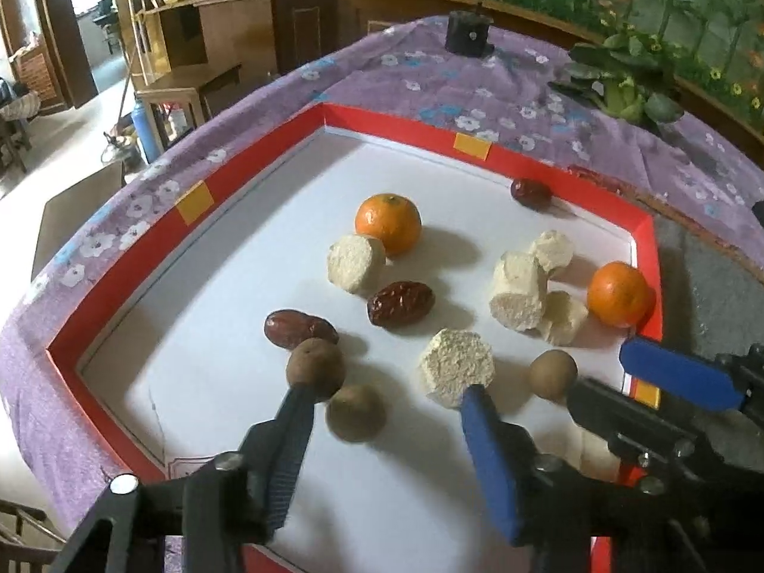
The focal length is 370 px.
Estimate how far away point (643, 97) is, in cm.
30.7
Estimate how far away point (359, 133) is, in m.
0.266
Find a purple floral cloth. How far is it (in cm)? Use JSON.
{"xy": [398, 71], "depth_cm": 36.7}
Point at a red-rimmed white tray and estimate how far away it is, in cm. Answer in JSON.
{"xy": [389, 547], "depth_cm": 11.5}
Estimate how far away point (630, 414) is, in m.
0.093
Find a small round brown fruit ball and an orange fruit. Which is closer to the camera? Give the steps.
Small round brown fruit ball: at (316, 364), depth ≈ 13.3 cm
Orange fruit: at (389, 219), depth ≈ 17.5 cm
Compare the depths: 13.3 < 17.5
Closer: small round brown fruit ball
